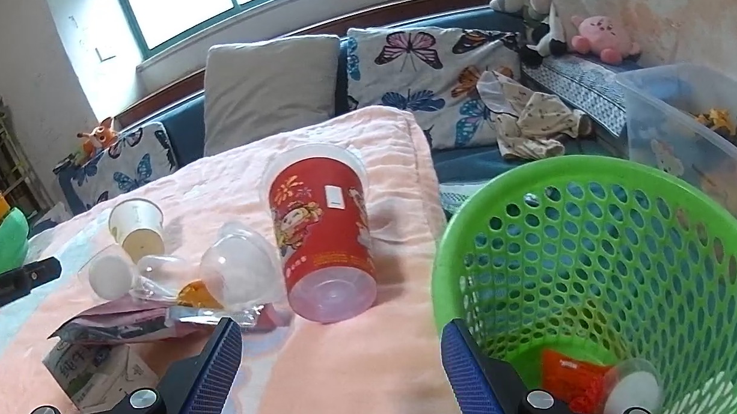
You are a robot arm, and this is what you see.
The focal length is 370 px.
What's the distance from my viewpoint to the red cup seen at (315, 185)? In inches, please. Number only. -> 10.1
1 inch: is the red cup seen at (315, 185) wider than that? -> Yes
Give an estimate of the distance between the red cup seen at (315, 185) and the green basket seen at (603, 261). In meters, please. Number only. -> 0.291
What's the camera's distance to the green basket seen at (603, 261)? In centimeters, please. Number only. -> 30.3
